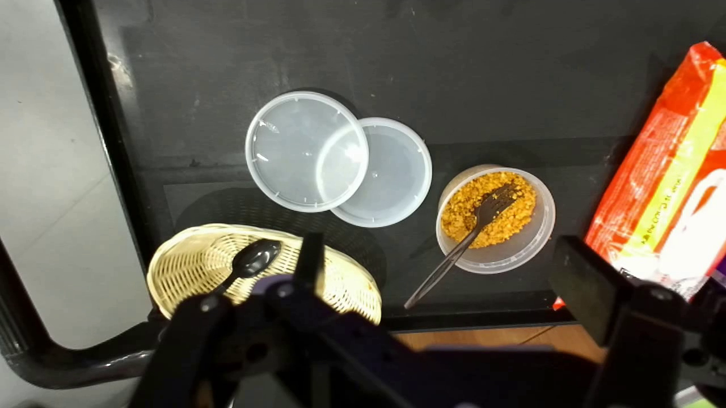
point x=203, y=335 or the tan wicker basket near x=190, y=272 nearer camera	Point x=203, y=335
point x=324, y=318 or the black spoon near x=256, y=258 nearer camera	Point x=324, y=318
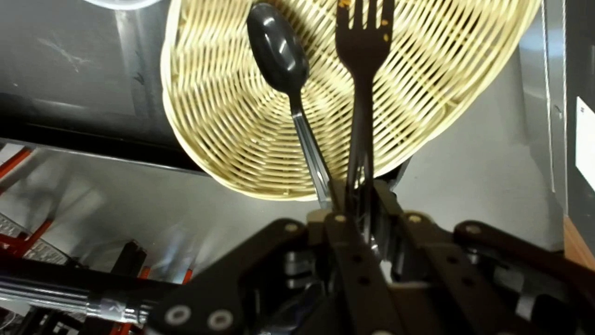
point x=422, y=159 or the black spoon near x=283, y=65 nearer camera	The black spoon near x=283, y=65
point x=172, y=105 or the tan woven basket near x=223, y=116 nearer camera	Point x=172, y=105
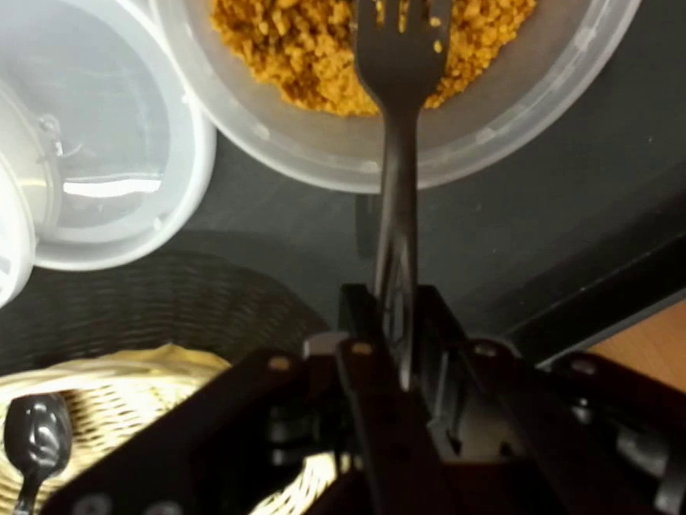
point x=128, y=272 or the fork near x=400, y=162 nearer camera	The fork near x=400, y=162
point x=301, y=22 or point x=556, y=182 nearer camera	Point x=301, y=22
